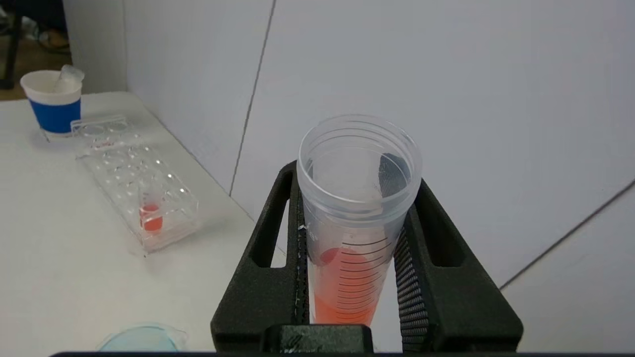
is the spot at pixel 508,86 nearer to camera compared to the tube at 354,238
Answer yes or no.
no
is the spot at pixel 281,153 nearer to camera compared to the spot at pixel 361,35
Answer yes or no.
no
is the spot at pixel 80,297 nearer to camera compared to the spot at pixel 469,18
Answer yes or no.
no
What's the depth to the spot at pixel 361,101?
36.6 centimeters
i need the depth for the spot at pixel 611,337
27.7 centimeters
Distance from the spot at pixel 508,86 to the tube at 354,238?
24.7 centimeters
